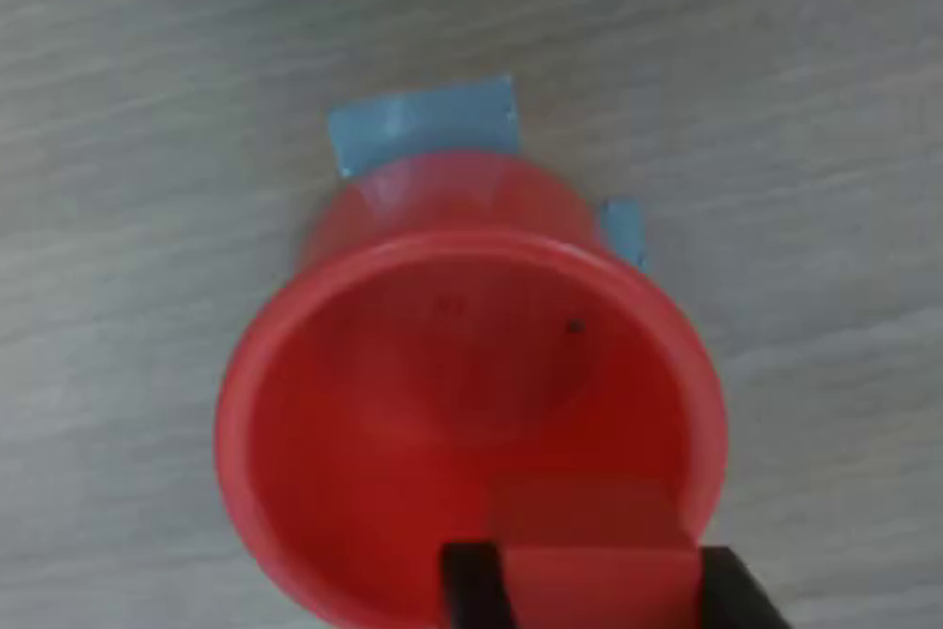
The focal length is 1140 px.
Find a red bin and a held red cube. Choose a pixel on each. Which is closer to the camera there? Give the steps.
Red bin: at (466, 420), depth ≈ 28.5 cm
Held red cube: at (597, 558), depth ≈ 14.2 cm
Depths: 14.2 < 28.5
Closer: held red cube
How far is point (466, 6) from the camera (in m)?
0.257
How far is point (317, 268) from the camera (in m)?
0.202
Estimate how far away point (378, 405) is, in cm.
28.5
